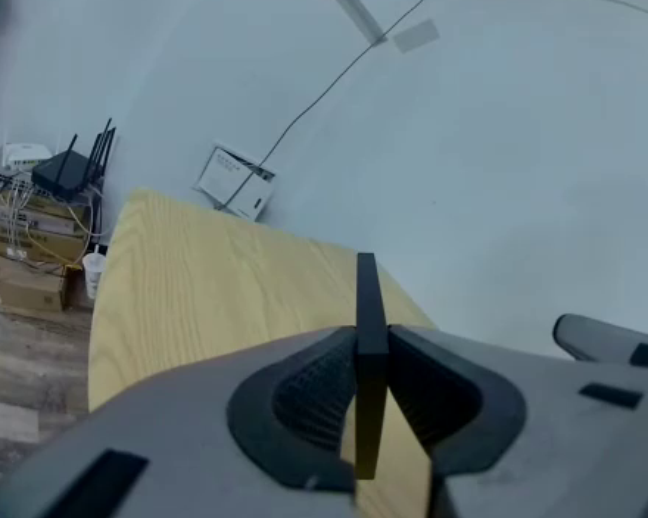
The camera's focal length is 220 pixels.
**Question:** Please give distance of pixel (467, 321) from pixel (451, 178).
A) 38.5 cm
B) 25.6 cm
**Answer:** A

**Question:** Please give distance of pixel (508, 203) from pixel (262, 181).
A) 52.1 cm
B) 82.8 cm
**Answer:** B

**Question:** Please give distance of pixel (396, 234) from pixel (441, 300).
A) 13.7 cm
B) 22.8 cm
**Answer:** B

